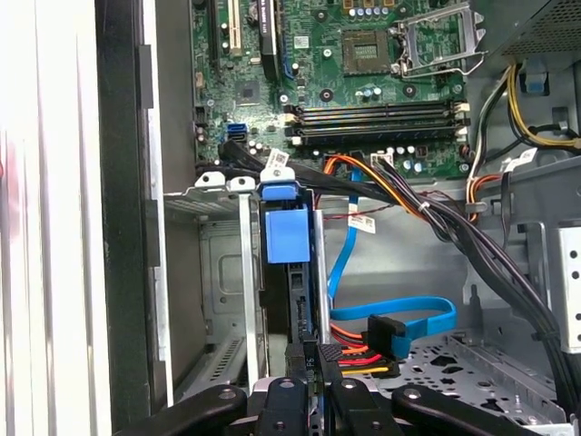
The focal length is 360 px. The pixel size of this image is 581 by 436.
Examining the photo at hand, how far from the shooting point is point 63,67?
0.353 m

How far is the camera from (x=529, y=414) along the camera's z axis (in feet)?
0.645

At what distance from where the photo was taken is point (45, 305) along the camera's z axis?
343 millimetres

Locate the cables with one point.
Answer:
(455, 227)

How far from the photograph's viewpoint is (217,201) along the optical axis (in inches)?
9.58

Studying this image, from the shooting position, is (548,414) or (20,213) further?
(20,213)

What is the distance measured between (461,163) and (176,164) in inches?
9.67

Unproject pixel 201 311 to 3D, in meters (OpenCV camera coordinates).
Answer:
(-0.078, 0.078, 0.321)

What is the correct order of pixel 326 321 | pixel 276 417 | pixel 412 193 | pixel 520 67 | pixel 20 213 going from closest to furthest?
pixel 276 417 → pixel 326 321 → pixel 412 193 → pixel 520 67 → pixel 20 213

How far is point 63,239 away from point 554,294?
1.284 ft

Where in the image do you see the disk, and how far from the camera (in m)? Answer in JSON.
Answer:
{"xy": [289, 234], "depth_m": 0.181}

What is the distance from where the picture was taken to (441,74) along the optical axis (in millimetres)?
320

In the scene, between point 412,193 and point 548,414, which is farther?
point 412,193

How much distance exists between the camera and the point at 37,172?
0.349 metres

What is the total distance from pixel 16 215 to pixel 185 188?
198mm

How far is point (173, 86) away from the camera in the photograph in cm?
26.8

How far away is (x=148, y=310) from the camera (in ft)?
0.549

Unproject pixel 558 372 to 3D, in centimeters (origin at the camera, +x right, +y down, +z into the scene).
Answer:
(14.8, 8.2, 19.5)

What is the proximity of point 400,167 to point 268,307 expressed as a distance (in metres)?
0.201
